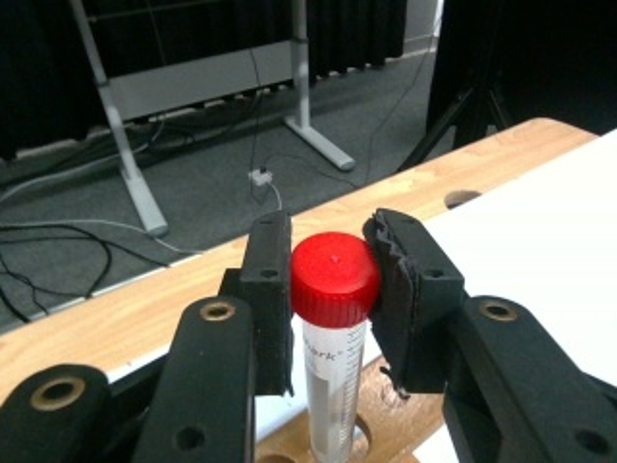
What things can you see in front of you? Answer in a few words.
Red-capped tube, wooden rack, table, white sheet, cables, metal stand legs, black curtains
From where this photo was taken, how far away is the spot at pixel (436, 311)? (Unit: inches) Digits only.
3.0
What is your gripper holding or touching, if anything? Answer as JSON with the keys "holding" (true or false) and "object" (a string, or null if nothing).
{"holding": true, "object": "clear tube with a red cap"}
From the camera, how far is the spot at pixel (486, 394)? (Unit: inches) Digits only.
2.4
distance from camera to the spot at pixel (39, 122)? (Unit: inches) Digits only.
67.5
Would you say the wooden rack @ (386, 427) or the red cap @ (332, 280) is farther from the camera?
wooden rack
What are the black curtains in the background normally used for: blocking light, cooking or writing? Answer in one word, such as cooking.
Blocking
